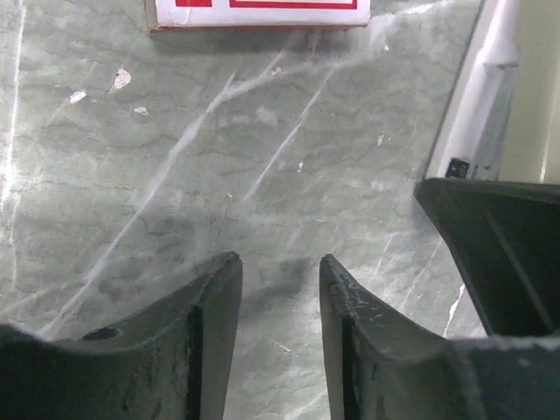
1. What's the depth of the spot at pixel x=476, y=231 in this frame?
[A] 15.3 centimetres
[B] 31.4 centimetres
A
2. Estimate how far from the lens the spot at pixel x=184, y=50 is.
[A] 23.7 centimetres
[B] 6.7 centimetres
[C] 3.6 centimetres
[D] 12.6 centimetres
D
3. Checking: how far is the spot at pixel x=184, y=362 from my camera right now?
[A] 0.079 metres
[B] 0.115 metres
A
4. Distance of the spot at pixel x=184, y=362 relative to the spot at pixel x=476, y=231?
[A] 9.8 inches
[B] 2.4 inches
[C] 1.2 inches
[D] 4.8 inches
D
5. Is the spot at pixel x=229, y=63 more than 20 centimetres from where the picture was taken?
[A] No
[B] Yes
A
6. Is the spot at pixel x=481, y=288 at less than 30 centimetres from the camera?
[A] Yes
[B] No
A
